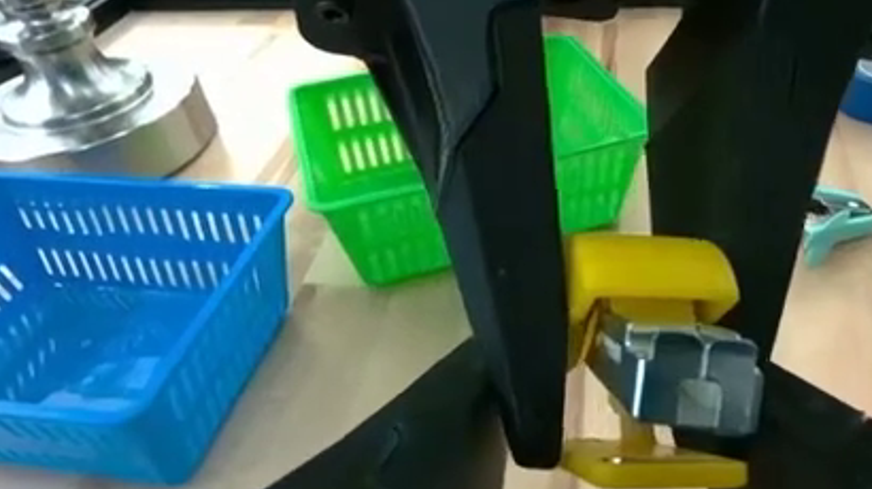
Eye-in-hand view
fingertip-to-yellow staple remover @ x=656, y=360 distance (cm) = 4.0
